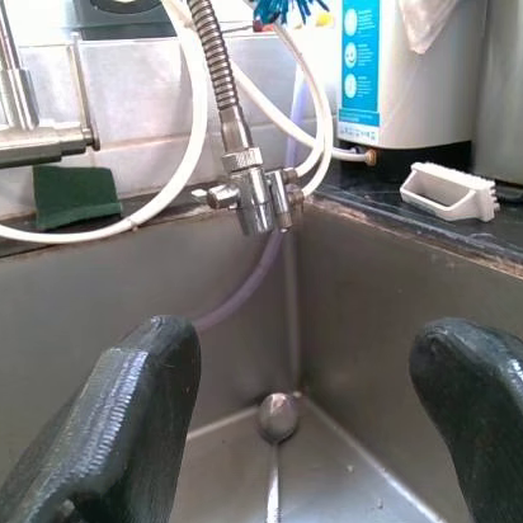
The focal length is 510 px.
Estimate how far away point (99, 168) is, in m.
0.424
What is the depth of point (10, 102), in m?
0.344
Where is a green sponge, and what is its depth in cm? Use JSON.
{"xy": [71, 196], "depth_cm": 40.1}
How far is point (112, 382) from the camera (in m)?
0.070
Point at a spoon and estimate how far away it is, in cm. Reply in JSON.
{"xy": [277, 411], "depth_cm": 48.9}
